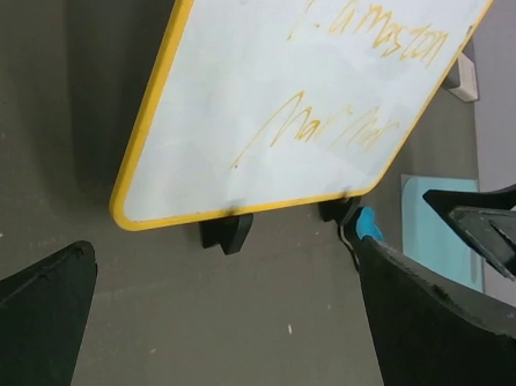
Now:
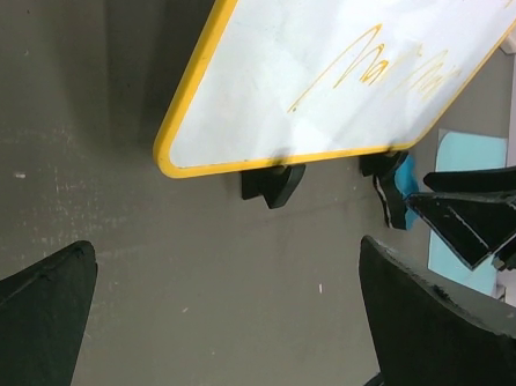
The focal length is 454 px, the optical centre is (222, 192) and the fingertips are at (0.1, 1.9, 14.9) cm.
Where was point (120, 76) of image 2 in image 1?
[85, 148]
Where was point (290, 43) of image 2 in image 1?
[219, 114]
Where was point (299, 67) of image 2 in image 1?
[232, 132]
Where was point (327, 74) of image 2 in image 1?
[261, 135]
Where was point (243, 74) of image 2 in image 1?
[180, 142]
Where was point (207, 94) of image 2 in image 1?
[150, 159]
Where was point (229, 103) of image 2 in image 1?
[172, 166]
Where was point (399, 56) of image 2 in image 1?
[330, 115]
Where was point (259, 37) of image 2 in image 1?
[189, 112]
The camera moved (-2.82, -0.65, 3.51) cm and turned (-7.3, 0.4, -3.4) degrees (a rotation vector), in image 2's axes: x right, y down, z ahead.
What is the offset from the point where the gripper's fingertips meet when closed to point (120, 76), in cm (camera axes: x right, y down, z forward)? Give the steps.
Same point in image 1: (85, 148)
Lens distortion: small
Corrected for the turn = (85, 148) rotated by (7.3, -0.4, 3.4) degrees = (83, 80)
Disparity in x = 83 - 120 = -37 px
Pixels from centre = 83 - 222 = -139 px
Depth = (focal length · move right - pixels from centre · move ahead) / disparity = (454 · (-2.82) - (-139) · 3.51) / (-37) = (-1280.28 - (-487.89)) / (-37) = -792.39 / (-37) = 21.4 cm
Right of the camera = (x - centre x) · depth / focal length = (120 - 222) · 21.4 / 454 = -4.8 cm
Down from the camera = (y - centre y) · depth / focal length = (76 - 192) · 21.4 / 454 = -5.5 cm
Offset = (right, down, depth) - fingertips = (-4.8, -5.5, 21.4) - (0.1, 1.9, 14.9) = (-4.9, -7.4, 6.5) cm
Would the fingertips close on that exact spot? no
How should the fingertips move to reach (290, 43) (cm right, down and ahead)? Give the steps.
Same point in image 1: (219, 114)
Lens distortion: small
Corrected for the turn = (219, 114) rotated by (7.3, -0.4, 3.4) degrees = (222, 53)
Disparity in x = 222 - 290 = -68 px
Pixels from centre = 222 - 222 = 0 px
Depth = (focal length · move right - pixels from centre · move ahead) / disparity = (454 · (-2.82) - 0 · 3.51) / (-68) = (-1280.28 - 0) / (-68) = -1280.28 / (-68) = 18.8 cm
Right of the camera = (x - centre x) · depth / focal length = (290 - 222) · 18.8 / 454 = 2.8 cm
Down from the camera = (y - centre y) · depth / focal length = (43 - 192) · 18.8 / 454 = -6.2 cm
Offset = (right, down, depth) - fingertips = (2.8, -6.2, 18.8) - (0.1, 1.9, 14.9) = (2.7, -8.1, 3.9) cm
Would the fingertips close on that exact spot? no
